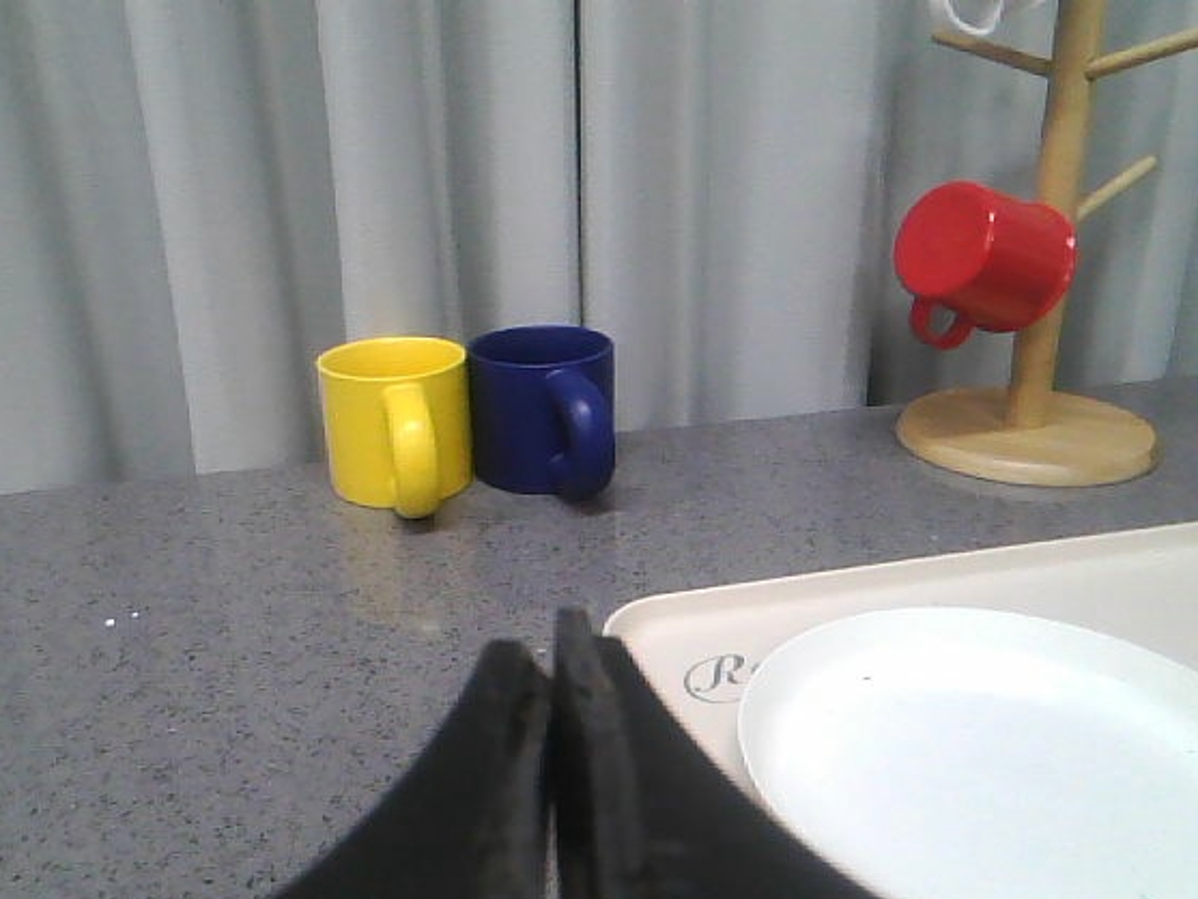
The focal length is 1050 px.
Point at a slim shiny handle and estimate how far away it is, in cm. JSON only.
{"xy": [405, 398], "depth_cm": 57.9}
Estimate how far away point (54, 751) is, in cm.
41.6
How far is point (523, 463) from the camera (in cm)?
62.2
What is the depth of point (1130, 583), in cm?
49.9
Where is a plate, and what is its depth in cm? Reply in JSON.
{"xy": [1016, 775], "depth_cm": 37.8}
